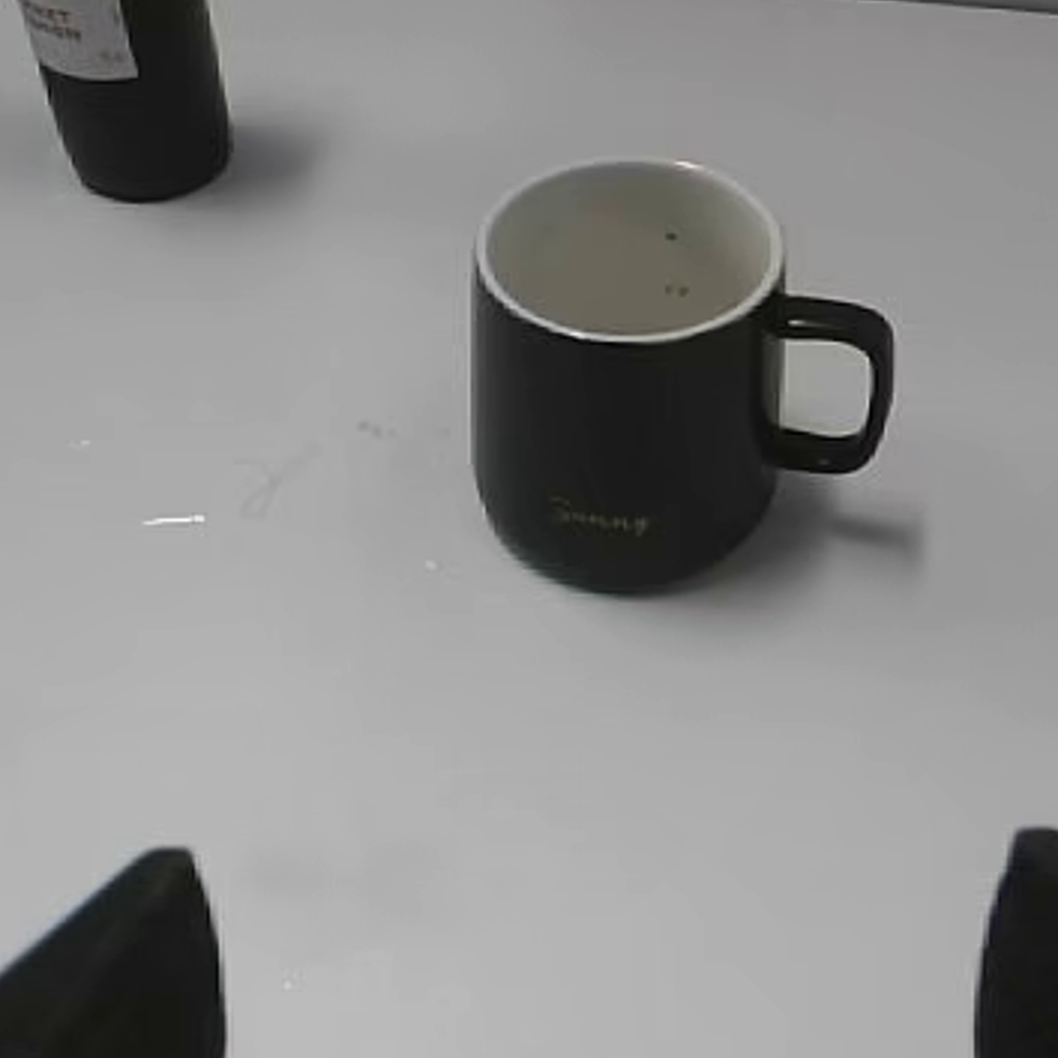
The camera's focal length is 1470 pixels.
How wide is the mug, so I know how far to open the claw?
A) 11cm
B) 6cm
A
